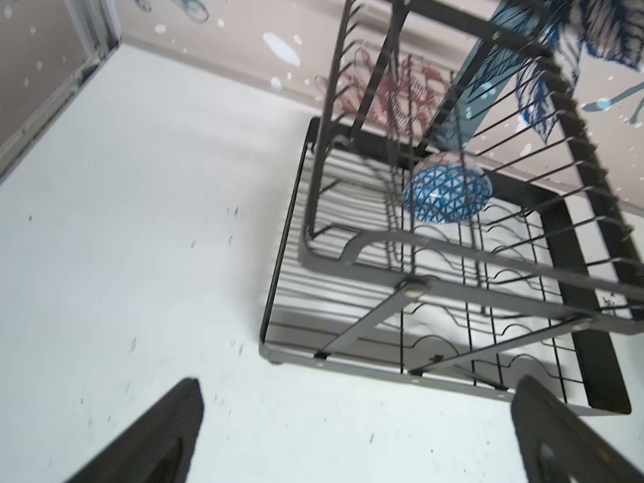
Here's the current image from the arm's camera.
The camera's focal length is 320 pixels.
<question>what sideways move puts the gripper in line with the dish rack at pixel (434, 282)?</question>
<answer>right 4 centimeters</answer>
<question>how far forward must the claw go to be level with the dish rack</question>
<answer>6 centimeters</answer>
